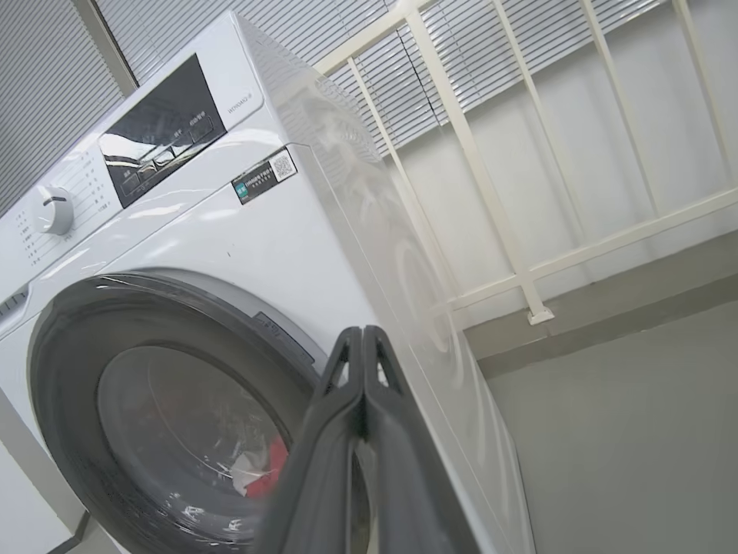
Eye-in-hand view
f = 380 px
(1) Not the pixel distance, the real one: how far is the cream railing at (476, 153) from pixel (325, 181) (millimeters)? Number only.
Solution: 773
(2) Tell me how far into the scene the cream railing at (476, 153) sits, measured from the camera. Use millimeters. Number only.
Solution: 1022
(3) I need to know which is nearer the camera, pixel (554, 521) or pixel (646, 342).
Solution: pixel (554, 521)
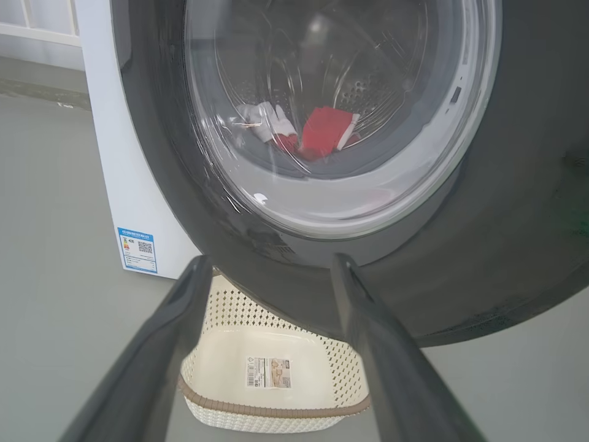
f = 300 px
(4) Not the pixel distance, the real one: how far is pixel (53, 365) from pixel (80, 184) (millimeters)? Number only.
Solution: 508
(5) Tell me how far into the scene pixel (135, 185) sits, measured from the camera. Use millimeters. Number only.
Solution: 461
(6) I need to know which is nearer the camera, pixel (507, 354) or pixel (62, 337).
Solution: pixel (62, 337)
